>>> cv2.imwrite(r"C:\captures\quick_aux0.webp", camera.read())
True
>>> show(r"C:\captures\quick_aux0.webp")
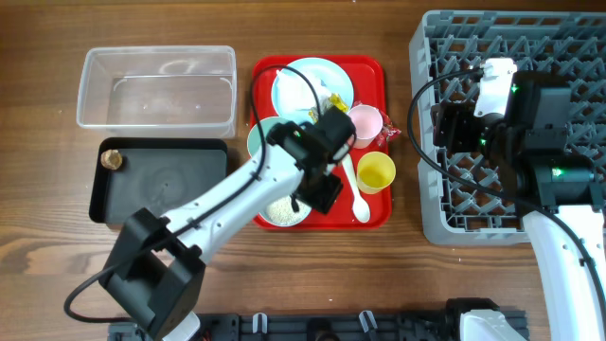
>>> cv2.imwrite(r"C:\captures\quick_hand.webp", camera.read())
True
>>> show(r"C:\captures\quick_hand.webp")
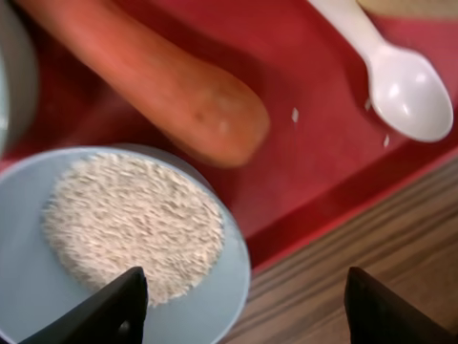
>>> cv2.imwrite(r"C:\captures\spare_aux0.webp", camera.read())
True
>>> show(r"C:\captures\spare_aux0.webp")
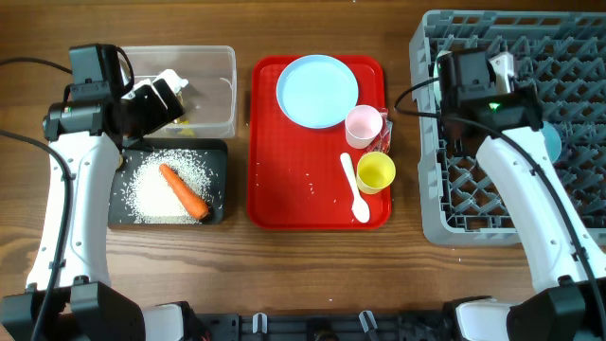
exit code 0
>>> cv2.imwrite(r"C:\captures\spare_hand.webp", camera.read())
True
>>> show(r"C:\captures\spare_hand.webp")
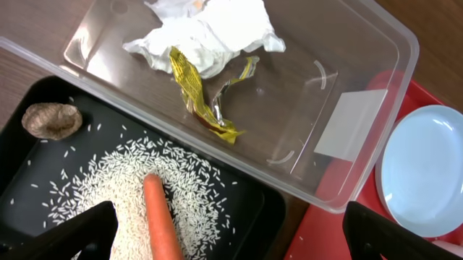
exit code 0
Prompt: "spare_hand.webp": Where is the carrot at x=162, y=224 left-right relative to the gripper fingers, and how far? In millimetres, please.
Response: 69 mm left

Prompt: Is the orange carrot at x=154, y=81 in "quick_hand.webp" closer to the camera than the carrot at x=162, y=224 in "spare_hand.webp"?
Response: yes

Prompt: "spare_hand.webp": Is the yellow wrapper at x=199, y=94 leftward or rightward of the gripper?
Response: left

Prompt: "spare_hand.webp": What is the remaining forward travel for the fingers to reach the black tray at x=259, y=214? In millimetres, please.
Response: 141 mm

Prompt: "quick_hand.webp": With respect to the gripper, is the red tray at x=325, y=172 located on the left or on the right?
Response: right

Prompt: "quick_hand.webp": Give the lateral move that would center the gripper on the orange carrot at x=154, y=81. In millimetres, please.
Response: 36 mm left

